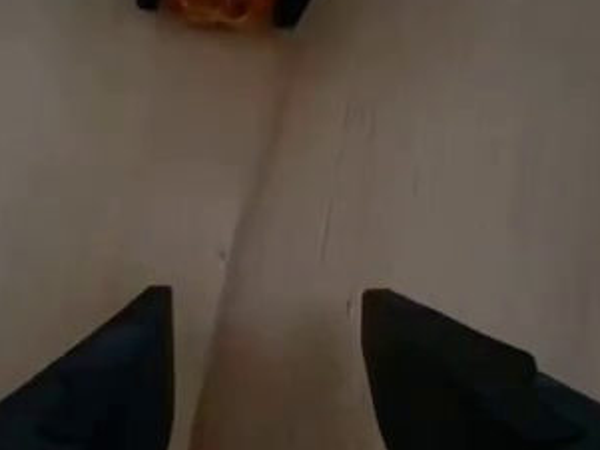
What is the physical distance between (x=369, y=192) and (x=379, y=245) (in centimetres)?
1.1

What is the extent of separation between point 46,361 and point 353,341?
0.057 meters

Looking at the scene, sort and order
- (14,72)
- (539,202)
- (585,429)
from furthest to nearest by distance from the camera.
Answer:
1. (539,202)
2. (14,72)
3. (585,429)

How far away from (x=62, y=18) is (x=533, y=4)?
4.12 inches

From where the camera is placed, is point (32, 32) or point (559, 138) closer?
point (32, 32)

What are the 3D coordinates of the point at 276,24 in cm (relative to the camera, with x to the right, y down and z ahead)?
(-0.5, -4.0, 13.0)

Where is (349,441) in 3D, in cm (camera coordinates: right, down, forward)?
(0.9, 4.0, 12.3)

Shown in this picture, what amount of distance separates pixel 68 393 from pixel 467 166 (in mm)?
100

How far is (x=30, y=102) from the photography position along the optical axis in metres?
0.118

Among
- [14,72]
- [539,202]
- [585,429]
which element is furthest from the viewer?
[539,202]

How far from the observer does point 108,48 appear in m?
0.125

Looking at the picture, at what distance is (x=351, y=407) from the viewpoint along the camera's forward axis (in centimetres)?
12.4

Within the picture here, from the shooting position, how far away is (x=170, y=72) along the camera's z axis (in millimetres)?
127

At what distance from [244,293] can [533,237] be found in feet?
0.206

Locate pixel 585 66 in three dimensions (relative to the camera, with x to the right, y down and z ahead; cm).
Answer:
(6.4, -3.6, 15.3)

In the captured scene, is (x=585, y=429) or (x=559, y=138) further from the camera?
(x=559, y=138)

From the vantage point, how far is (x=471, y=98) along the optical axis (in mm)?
144

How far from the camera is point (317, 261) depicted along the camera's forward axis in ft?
0.419

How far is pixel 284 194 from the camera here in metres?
0.128

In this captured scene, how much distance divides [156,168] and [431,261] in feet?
0.190

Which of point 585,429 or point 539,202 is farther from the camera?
point 539,202

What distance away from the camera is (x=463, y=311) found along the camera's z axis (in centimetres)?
13.4

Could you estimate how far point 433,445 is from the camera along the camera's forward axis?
8.5 centimetres
